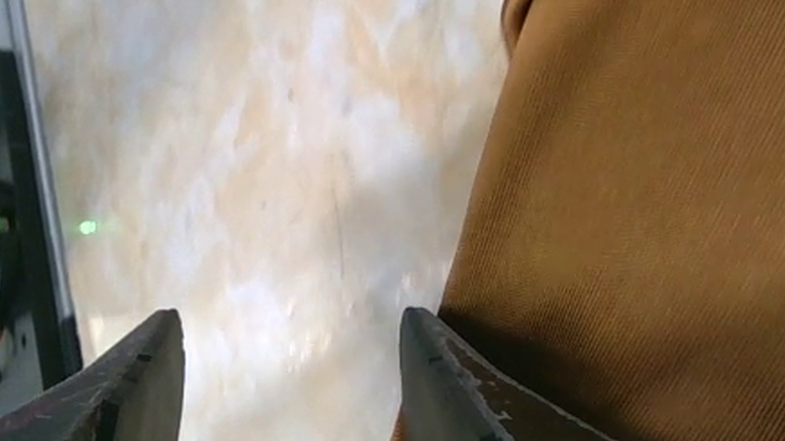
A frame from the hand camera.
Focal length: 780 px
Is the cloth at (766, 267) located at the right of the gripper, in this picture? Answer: yes
